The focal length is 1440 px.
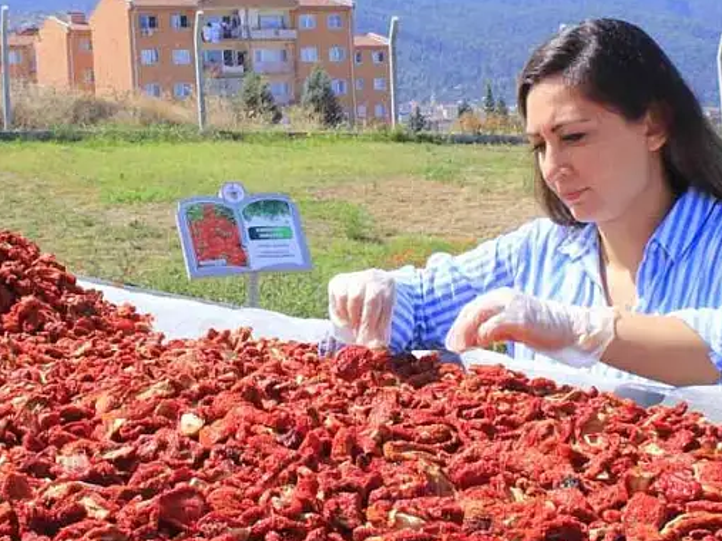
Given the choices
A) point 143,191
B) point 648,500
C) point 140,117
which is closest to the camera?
point 648,500

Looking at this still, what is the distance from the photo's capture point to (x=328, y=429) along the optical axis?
2243 millimetres

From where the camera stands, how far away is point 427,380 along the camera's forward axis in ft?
8.43

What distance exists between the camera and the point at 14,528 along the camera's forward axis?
196 centimetres

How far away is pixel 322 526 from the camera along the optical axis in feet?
6.26

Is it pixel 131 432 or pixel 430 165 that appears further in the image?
pixel 430 165

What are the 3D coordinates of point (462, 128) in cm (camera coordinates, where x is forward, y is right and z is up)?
(2279, 160, 224)

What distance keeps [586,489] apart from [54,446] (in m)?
0.83

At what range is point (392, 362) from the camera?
266 cm

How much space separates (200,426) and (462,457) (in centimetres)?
43

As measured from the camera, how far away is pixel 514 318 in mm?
2375

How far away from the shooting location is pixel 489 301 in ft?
7.94

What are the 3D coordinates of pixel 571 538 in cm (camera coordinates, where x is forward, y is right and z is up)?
(183, 27, -34)

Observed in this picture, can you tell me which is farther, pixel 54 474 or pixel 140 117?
pixel 140 117

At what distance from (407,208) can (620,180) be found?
34.0ft

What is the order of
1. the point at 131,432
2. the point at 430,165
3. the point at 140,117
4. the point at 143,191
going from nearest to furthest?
1. the point at 131,432
2. the point at 143,191
3. the point at 430,165
4. the point at 140,117

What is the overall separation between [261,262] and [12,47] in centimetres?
7645

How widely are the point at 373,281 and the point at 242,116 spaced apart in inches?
801

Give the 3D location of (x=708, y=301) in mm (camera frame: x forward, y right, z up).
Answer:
(2864, 687, -60)

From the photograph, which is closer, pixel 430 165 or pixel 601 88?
pixel 601 88

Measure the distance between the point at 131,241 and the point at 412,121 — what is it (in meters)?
17.2

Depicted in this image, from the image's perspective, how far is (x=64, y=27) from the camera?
77.2m

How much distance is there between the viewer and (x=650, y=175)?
9.65 ft
